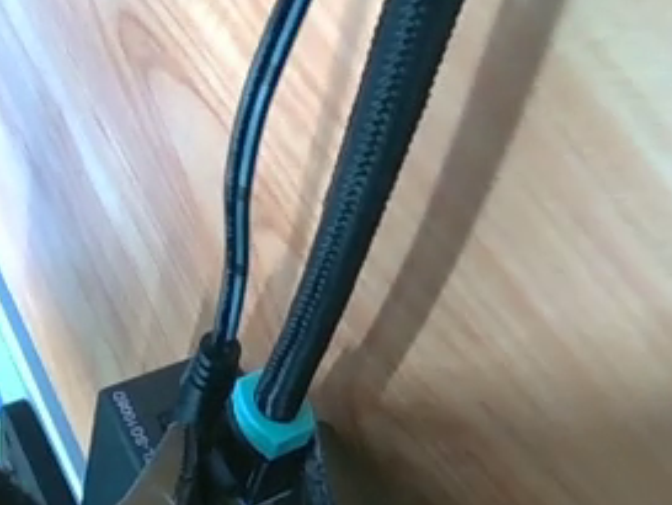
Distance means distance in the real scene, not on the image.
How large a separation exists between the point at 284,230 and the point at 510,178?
0.167ft

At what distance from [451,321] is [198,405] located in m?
0.04

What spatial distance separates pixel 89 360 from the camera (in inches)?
10.11

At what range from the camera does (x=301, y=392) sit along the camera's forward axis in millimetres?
126

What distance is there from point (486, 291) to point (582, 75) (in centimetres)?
2.8

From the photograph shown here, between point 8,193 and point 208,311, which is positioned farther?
point 8,193

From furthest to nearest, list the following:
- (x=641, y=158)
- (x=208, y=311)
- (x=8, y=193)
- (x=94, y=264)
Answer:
(x=8, y=193) > (x=94, y=264) > (x=208, y=311) > (x=641, y=158)

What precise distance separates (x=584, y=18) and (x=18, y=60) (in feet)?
0.60

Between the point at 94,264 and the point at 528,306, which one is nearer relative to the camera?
the point at 528,306

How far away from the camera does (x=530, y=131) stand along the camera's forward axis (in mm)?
96

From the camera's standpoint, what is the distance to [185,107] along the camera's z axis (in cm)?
16.2

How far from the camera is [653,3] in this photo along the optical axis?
0.08m

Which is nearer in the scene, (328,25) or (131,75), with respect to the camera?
(328,25)

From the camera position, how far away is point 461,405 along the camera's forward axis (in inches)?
4.61

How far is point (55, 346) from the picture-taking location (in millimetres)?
286

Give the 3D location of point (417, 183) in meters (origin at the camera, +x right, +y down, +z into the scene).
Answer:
(0.009, -0.008, 0.113)

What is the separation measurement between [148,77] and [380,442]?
7.9 centimetres

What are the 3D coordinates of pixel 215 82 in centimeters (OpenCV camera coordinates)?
(-1.9, -2.6, 14.9)

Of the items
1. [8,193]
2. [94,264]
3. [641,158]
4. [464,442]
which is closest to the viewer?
[641,158]

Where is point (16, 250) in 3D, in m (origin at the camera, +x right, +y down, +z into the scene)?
(-0.101, -0.001, 0.294)

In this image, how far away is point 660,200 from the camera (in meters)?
0.09

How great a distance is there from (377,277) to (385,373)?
0.046 ft

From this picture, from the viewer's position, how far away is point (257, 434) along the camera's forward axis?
13.1 cm
